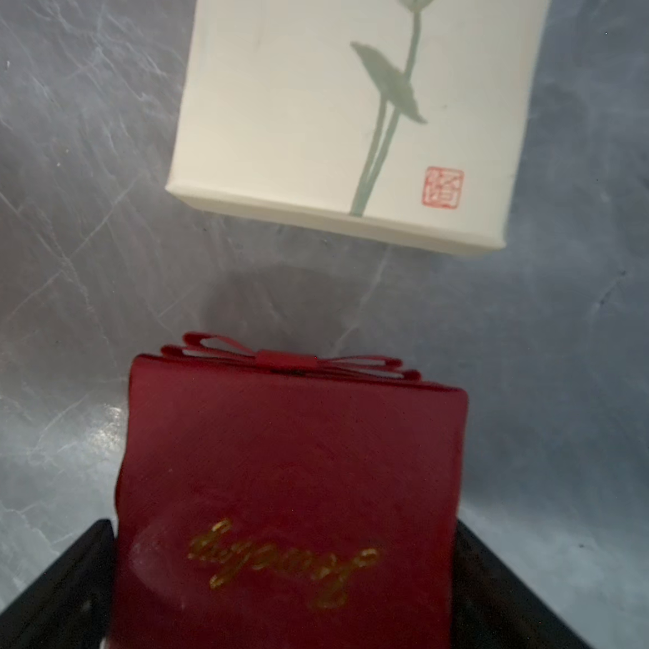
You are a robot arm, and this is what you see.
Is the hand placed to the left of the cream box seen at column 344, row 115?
yes

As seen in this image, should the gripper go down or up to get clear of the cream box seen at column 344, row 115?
down

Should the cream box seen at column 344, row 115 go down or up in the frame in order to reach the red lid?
down

